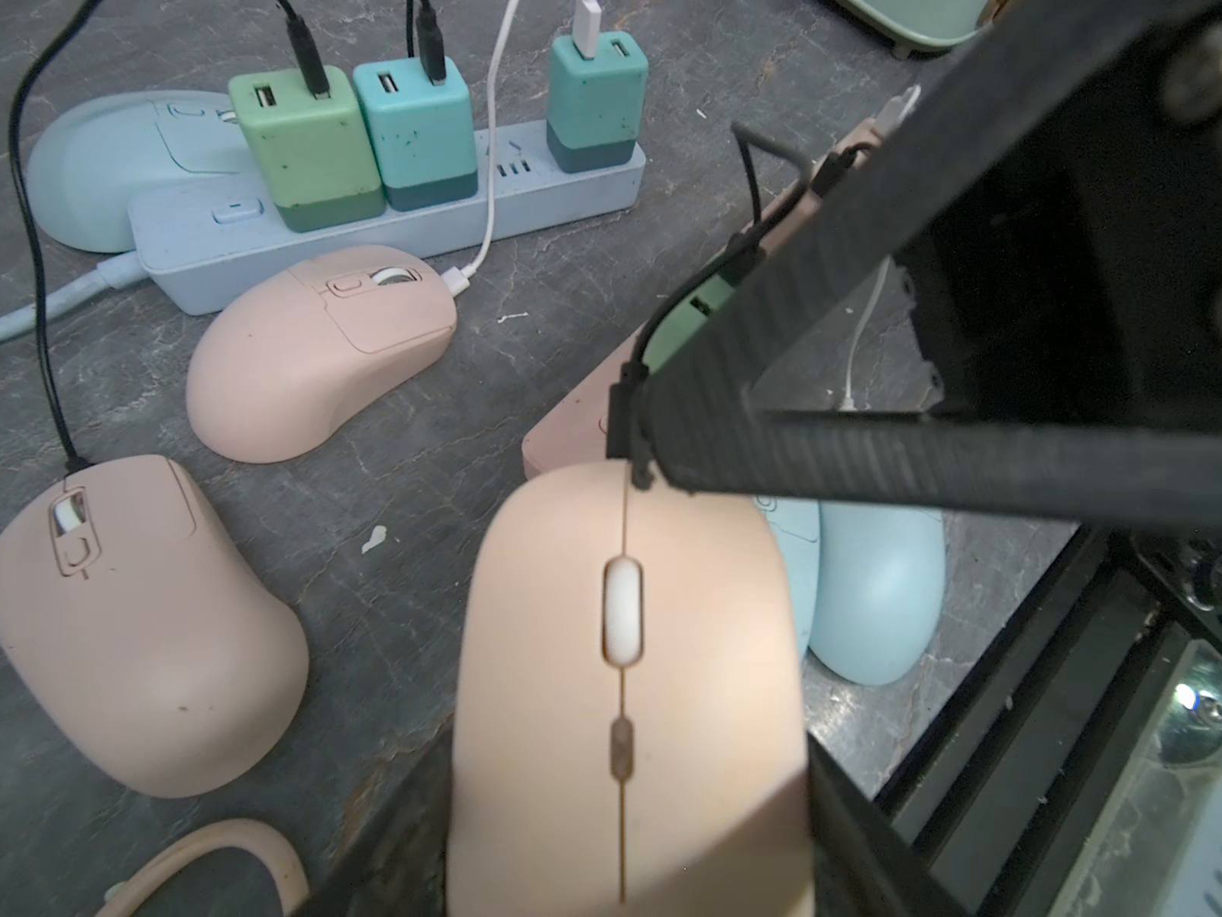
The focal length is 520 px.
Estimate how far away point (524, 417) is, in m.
0.234
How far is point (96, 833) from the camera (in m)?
0.154
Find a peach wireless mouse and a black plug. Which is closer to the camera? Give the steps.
Peach wireless mouse: pixel (630, 788), depth ≈ 7.5 cm
Black plug: pixel (309, 62), depth ≈ 17.8 cm
Compare the depths: 7.5 < 17.8
Closer to the camera: peach wireless mouse
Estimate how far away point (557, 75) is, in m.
0.228
